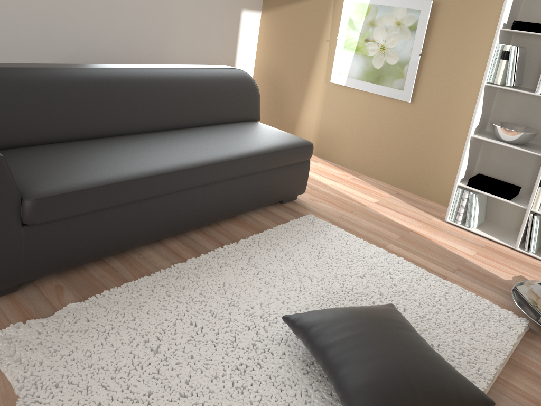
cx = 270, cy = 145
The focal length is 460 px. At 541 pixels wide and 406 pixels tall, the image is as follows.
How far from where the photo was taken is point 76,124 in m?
2.57

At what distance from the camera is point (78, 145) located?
252 centimetres

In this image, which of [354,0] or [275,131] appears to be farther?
[354,0]

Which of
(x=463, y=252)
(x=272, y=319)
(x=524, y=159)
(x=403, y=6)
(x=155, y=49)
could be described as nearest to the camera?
(x=272, y=319)

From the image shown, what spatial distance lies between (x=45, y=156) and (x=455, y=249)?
2.52 m

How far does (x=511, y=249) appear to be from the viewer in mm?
3163

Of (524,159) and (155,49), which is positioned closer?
(524,159)

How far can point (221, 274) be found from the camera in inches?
92.1

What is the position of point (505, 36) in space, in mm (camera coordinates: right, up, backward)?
(1613, 745, -3186)

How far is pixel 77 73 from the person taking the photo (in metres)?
2.67

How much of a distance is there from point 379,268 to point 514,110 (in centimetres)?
166

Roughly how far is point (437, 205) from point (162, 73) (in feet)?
7.81

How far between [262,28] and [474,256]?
3.03 meters

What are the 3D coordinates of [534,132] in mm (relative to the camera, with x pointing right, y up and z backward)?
(1819, 90, -3198)

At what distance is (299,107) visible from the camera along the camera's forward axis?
466cm

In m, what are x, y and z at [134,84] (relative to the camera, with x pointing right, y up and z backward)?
(-0.84, 0.38, -2.90)

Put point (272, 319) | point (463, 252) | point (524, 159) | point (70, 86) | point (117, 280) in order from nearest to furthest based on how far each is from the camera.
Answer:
point (272, 319) < point (117, 280) < point (70, 86) < point (463, 252) < point (524, 159)

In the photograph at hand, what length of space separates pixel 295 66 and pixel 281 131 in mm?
1380

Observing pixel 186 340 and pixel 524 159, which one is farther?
pixel 524 159

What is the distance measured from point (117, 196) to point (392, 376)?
1.40m

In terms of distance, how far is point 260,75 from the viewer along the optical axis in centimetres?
496

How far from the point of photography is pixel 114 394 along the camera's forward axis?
61.2 inches

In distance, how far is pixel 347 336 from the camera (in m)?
1.73
